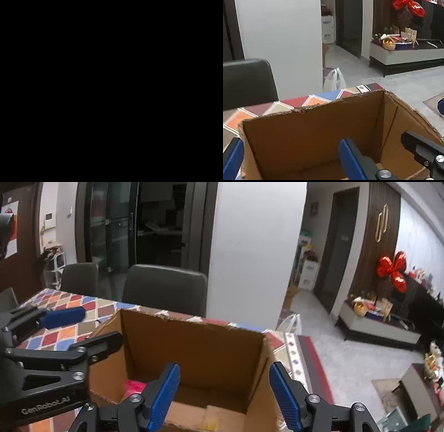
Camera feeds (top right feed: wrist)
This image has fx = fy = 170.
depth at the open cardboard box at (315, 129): 9.8 inches
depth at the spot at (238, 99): 19.4 inches
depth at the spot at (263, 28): 40.8 inches
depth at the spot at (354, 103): 10.2 inches
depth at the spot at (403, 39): 88.7 inches
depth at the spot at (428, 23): 101.2 inches
